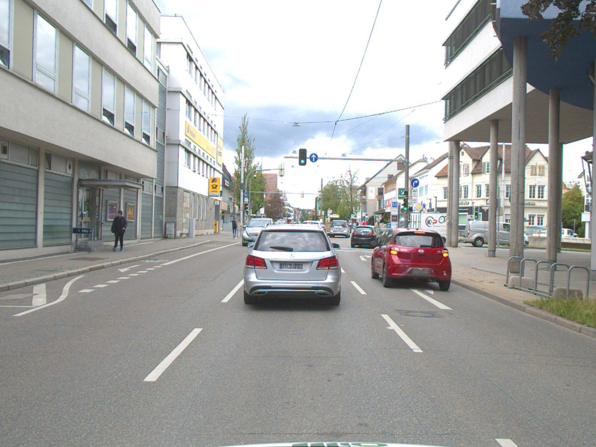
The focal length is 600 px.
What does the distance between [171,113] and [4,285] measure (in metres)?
30.7

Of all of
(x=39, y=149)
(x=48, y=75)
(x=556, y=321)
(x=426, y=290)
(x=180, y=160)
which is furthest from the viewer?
(x=180, y=160)

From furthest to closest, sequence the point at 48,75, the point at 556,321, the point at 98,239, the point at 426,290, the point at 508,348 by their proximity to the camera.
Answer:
the point at 98,239
the point at 48,75
the point at 426,290
the point at 556,321
the point at 508,348

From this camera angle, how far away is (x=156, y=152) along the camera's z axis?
1395 inches

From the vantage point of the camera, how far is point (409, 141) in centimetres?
3974

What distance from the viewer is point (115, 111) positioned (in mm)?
28003

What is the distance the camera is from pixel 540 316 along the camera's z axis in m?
11.0

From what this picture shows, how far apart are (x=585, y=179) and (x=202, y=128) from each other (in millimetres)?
37524

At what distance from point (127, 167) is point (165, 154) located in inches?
509

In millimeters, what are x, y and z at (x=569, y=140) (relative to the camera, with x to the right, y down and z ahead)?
(17576, -5086, 38642)

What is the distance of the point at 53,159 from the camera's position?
22978 mm

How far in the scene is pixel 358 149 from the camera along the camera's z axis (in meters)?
39.9

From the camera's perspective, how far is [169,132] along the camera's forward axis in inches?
1674

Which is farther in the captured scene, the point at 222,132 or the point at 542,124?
the point at 222,132

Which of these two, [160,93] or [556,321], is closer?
[556,321]

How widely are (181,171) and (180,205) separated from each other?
2358 mm

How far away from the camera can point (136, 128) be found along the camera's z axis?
3161cm

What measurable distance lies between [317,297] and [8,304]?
582cm

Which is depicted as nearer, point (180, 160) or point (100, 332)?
point (100, 332)

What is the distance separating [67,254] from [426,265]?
1509cm

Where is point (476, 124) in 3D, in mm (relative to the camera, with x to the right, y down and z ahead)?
(9941, -5249, 33247)

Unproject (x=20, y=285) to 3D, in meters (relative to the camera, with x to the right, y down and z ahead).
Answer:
(-6.24, 1.33, 13.64)

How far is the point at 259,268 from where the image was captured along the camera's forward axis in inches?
407
